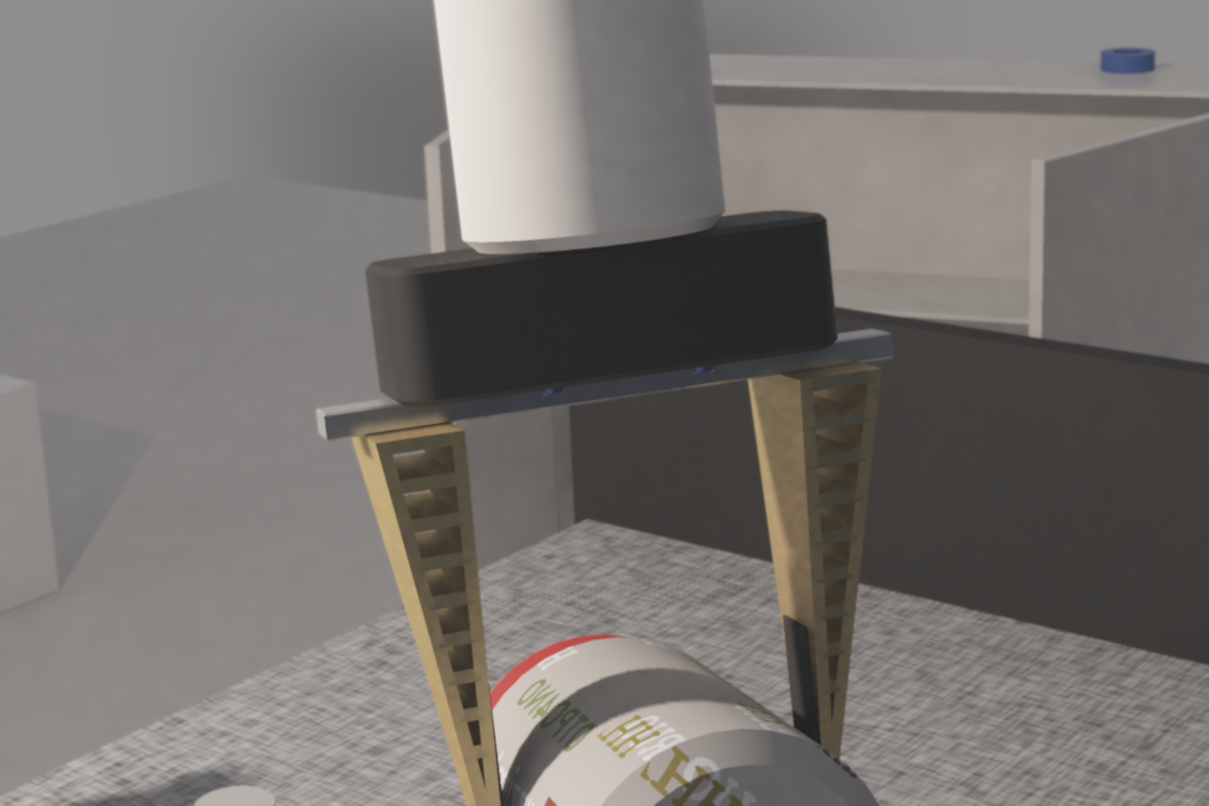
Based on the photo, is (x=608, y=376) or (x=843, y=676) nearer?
(x=608, y=376)

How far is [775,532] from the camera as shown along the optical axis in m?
0.55

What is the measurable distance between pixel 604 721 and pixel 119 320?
5183 mm

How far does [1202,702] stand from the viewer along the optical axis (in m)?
1.35

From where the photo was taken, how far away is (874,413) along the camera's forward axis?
1.708ft

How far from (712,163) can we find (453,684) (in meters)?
0.13

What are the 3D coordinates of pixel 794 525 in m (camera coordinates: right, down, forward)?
(0.043, 0.028, 0.531)

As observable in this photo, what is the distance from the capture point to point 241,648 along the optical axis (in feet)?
11.88

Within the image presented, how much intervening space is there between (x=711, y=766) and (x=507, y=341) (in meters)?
0.10

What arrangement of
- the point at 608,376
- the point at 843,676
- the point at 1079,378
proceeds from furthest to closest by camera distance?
the point at 1079,378 > the point at 843,676 > the point at 608,376

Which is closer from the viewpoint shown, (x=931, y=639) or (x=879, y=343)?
(x=879, y=343)

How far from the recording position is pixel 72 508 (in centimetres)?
428.1

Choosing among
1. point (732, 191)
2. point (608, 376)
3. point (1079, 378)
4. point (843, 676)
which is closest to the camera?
point (608, 376)

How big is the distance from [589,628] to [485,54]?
3.353ft

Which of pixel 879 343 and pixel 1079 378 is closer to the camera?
pixel 879 343

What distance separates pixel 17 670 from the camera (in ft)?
11.73

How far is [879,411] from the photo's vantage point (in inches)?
58.89

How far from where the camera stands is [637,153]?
19.18 inches

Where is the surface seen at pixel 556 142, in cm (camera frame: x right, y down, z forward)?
(-1.0, -5.4, 48.5)

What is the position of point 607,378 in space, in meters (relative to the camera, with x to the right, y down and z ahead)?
(0.001, -0.005, 0.502)

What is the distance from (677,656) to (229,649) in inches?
123.46

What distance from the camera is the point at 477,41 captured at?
489 mm

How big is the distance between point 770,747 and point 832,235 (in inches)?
88.79
